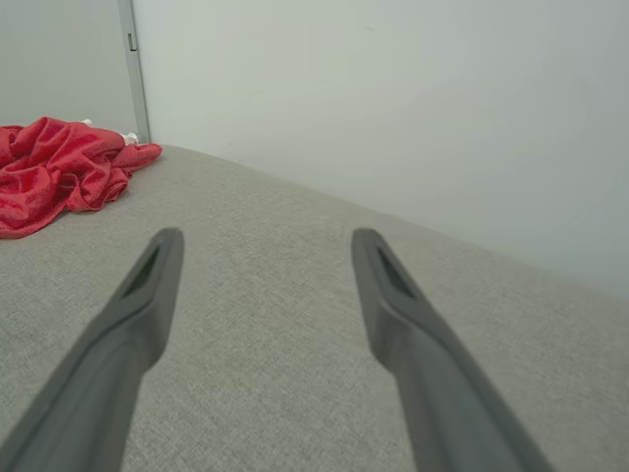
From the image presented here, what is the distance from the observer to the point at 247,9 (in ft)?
2.22

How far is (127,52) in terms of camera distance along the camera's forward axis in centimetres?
85.8

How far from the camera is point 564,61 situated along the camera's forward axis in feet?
1.55

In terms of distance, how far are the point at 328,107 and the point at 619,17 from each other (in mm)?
363

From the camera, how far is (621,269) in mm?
520

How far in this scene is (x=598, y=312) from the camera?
33.7cm

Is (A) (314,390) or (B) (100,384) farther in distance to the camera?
(A) (314,390)

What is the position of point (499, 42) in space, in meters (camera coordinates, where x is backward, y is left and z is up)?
(-0.499, -0.211, 0.224)

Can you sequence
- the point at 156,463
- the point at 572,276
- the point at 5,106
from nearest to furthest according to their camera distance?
the point at 156,463 < the point at 572,276 < the point at 5,106

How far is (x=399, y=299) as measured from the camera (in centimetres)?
8.3

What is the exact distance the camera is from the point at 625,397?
0.846 ft

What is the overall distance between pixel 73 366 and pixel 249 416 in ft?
0.56

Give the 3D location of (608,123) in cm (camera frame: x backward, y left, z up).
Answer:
(-47.2, -31.0, 12.0)

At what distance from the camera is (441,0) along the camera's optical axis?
1.687ft

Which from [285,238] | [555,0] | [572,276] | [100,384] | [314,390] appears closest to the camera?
[100,384]

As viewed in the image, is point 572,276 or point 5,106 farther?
point 5,106

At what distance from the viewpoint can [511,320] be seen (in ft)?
1.01

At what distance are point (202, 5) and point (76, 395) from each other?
2.693ft

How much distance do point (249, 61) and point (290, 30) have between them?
10.4 centimetres

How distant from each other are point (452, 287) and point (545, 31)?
325mm

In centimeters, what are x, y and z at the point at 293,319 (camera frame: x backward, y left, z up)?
(-28.4, 1.5, -5.5)

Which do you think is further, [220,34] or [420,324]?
[220,34]

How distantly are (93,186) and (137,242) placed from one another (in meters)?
0.09
